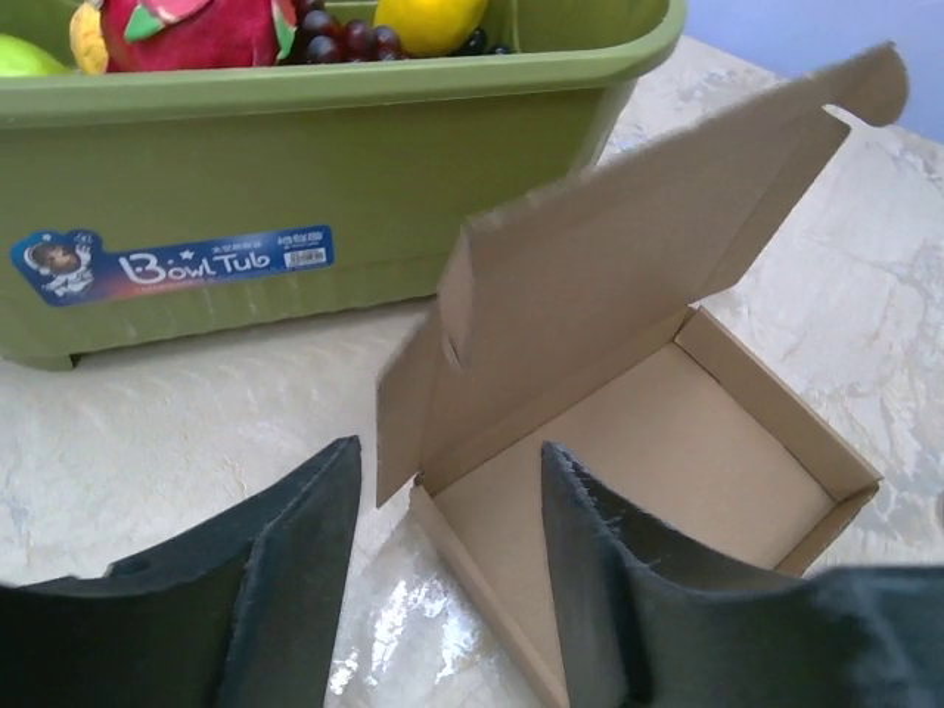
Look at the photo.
The axial distance from the jaws to the green basket @ (378,154) is 12.7 centimetres.
The lateral move that lines the hand up with the box @ (565,335) is 4.3 centimetres right.
The forward offset of the yellow lemon-shaped fruit @ (431,28) from the gripper's fingertips along the approach axis is 33.1 centimetres.
For the fingertips to be even with the box @ (565,335), the arm must advance 8.4 centimetres.
The gripper's remaining advance to be level with the blue label @ (70,269) is 9.7 centimetres.
